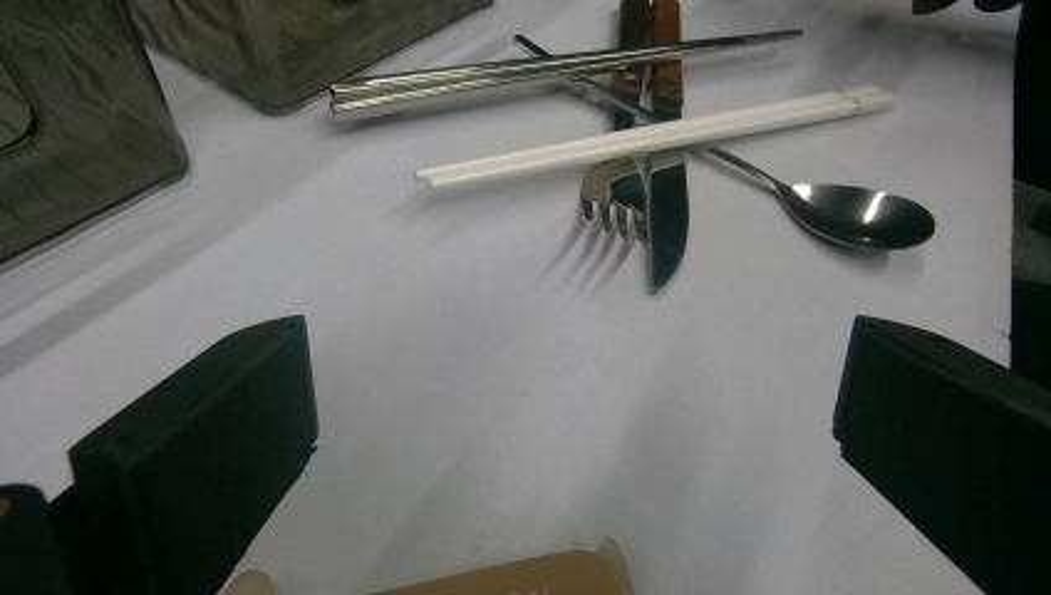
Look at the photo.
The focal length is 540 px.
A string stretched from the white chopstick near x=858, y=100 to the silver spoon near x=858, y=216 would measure 9.6 cm.
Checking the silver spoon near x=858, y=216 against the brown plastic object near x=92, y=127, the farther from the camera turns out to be the silver spoon.
